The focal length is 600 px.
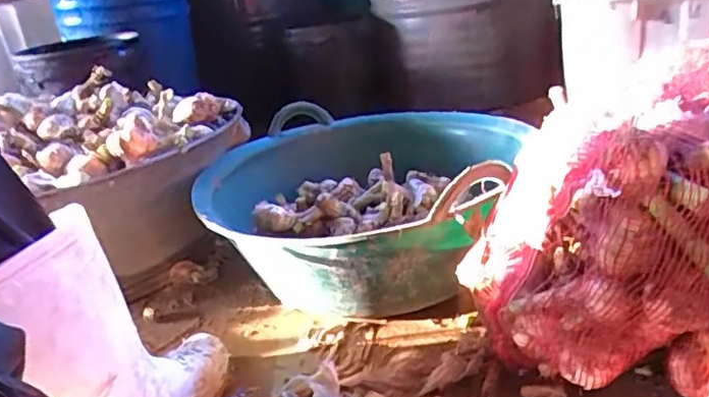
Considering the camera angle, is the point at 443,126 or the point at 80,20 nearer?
the point at 443,126

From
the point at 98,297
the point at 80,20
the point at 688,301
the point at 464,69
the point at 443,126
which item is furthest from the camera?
the point at 464,69

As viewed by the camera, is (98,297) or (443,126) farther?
(443,126)

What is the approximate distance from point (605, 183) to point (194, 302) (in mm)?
674

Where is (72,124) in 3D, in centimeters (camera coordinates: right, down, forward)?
(-45.7, -12.0, 97.7)

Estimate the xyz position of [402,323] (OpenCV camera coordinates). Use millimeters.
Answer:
(66, 171, 818)

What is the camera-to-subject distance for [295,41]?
5.646 ft

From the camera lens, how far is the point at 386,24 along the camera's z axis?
1.755m

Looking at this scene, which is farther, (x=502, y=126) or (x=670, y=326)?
(x=502, y=126)

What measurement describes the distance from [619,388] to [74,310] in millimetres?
569

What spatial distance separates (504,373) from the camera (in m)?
0.685

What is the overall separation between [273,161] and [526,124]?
1.453ft

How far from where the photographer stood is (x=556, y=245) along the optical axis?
57.3 centimetres

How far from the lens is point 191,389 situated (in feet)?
2.166

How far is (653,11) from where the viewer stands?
108.7 centimetres

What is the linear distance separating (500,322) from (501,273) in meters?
0.063

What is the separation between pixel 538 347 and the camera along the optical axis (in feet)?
2.088

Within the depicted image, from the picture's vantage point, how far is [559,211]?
54.7 cm

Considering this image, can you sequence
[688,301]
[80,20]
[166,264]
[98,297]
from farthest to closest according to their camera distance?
[80,20]
[166,264]
[98,297]
[688,301]

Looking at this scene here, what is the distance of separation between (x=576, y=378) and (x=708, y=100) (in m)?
0.295

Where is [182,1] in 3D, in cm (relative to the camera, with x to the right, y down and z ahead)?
(-47.1, -54.1, 164.9)

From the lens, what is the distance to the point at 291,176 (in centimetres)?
106.0

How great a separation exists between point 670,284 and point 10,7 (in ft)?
5.681
